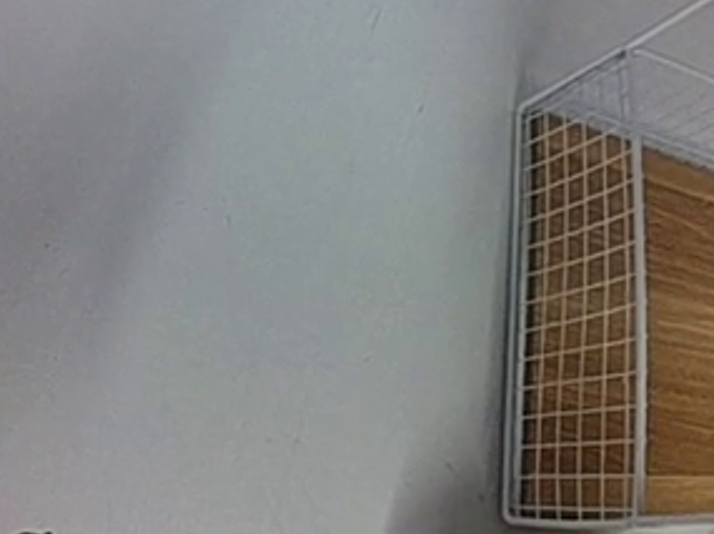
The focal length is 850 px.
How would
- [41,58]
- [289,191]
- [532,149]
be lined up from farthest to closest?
[532,149] → [289,191] → [41,58]

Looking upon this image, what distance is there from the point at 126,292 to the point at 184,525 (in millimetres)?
88

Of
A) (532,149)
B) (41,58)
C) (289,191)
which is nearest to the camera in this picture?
(41,58)

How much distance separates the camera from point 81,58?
0.317 meters

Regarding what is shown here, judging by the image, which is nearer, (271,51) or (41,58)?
(41,58)

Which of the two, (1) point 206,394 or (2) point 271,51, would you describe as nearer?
(1) point 206,394

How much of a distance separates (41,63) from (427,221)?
0.176 m

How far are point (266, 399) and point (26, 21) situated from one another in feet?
0.571

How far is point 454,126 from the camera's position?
0.393 metres

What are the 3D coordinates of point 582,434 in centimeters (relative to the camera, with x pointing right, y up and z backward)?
(9.4, -7.2, -34.8)

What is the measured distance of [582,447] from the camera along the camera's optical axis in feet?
1.150

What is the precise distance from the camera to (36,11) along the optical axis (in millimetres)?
312

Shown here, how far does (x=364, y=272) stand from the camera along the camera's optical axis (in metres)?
0.355

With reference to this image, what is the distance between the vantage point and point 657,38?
0.471m

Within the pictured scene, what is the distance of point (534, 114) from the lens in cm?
40.8

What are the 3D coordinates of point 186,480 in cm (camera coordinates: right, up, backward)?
(-6.3, -7.9, -30.5)

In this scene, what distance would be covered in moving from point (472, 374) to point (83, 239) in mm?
173

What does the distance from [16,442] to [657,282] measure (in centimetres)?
30.6

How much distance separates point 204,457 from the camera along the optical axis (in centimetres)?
31.0

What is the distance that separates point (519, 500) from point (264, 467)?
0.118 metres

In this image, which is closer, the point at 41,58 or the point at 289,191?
the point at 41,58

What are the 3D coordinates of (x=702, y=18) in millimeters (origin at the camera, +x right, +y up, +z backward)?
(222, 157, -499)

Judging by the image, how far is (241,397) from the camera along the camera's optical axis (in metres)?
0.321
